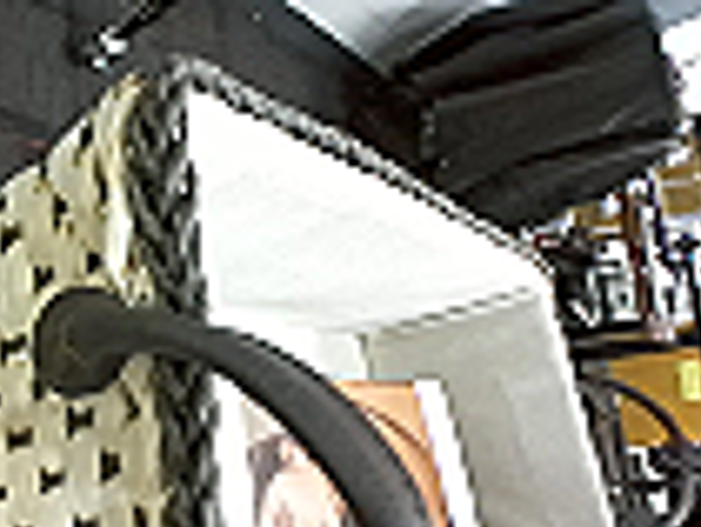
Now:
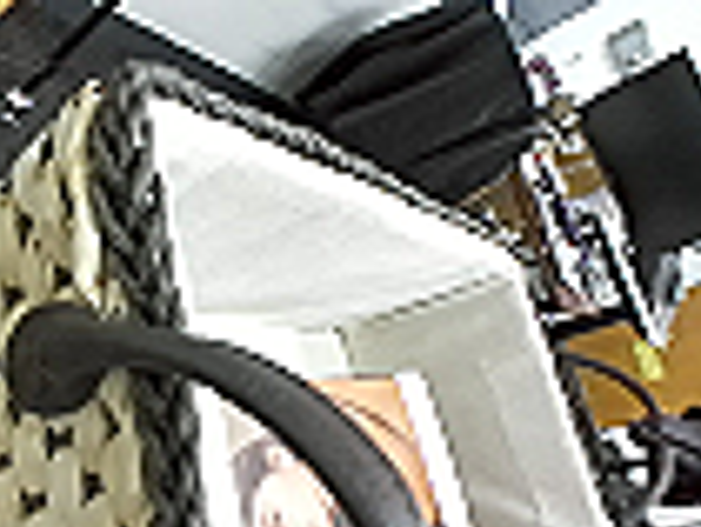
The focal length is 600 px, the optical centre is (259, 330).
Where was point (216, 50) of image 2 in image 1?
[316, 7]
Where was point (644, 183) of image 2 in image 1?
out of view
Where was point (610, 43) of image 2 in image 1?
out of view
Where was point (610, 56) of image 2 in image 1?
out of view
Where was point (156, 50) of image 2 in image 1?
out of view
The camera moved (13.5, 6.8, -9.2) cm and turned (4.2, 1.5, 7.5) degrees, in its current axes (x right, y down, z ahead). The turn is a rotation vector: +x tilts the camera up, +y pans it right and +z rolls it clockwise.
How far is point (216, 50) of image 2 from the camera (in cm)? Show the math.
Same point in image 1: (316, 7)
Lens distortion: small
Corrected for the turn = (316, 7) rotated by (-4.2, -1.5, -7.5) degrees = (260, 58)
Disparity in x = 260 - 216 = 44 px
Pixels from centre = 260 - 259 = 1 px
Depth = (focal length × move right - pixels from centre × move ahead) / disparity = (600 × 13.5 - 1 × (-9.2)) / 44 = (8100 - (-9.2)) / 44 = 8109.2 / 44 = 184.3 cm
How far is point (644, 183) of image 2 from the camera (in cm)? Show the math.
Same point in image 1: out of view, so can't triangulate
Depth ≈ 187.9 cm
